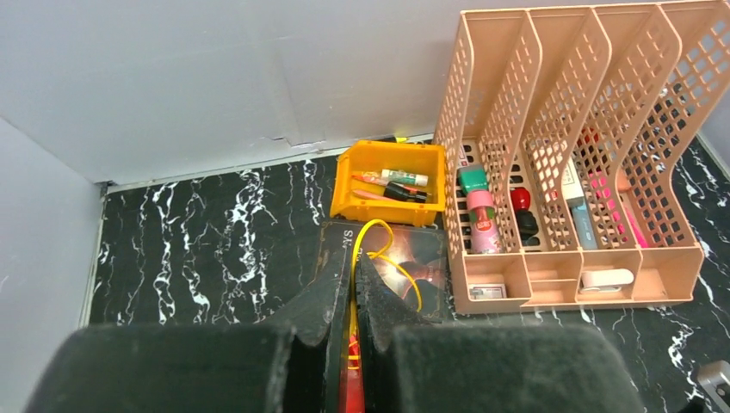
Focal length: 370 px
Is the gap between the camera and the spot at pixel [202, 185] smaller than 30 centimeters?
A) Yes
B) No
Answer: B
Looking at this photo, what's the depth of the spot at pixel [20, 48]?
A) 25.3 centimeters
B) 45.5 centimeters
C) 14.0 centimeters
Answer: B
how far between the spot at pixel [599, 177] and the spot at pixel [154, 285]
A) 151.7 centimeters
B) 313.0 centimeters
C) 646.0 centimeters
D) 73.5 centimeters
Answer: D
